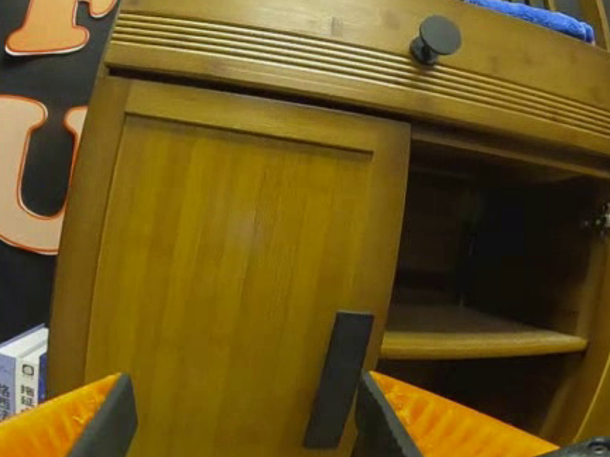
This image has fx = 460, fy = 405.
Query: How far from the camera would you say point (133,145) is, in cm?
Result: 32.4 centimetres
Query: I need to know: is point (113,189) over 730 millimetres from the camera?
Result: no
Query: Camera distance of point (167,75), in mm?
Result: 329 millimetres
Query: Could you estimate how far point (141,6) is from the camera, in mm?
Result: 321 millimetres
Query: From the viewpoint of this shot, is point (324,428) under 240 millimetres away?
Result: no
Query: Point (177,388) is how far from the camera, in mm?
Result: 341 millimetres
